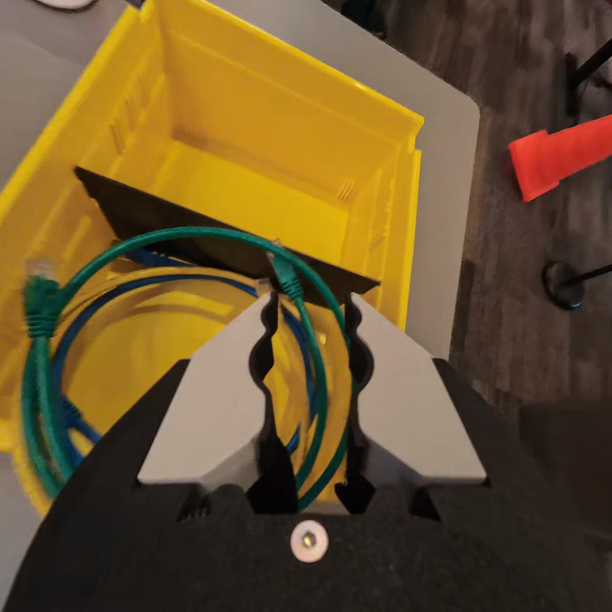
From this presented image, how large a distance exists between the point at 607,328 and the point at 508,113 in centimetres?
125.4

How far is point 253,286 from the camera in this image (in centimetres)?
25.6

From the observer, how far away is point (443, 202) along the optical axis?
39.1 cm

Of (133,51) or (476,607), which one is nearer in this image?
(476,607)

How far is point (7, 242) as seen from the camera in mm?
151

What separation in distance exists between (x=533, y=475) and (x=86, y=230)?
250mm

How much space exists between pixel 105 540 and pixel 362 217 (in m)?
0.291

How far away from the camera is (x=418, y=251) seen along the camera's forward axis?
1.160 feet

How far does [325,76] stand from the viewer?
24.6cm

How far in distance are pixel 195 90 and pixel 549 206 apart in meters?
1.945

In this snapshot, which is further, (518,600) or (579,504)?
(579,504)

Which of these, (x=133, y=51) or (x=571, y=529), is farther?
(x=133, y=51)

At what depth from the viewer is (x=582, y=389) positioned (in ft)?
4.254

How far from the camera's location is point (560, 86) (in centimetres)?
203.7

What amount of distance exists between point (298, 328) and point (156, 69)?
217 millimetres

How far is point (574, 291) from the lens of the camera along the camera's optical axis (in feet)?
4.678

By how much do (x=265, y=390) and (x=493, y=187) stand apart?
1812mm

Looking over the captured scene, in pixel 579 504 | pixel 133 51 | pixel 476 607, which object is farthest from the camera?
pixel 579 504

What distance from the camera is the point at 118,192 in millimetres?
192

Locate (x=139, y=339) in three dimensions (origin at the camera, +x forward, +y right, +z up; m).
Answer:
(0.235, -0.125, -0.026)

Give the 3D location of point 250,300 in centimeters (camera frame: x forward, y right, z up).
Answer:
(27.1, -4.8, 0.4)

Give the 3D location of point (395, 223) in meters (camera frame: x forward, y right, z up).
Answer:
(0.238, 0.068, 0.061)

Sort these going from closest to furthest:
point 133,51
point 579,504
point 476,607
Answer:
1. point 476,607
2. point 133,51
3. point 579,504
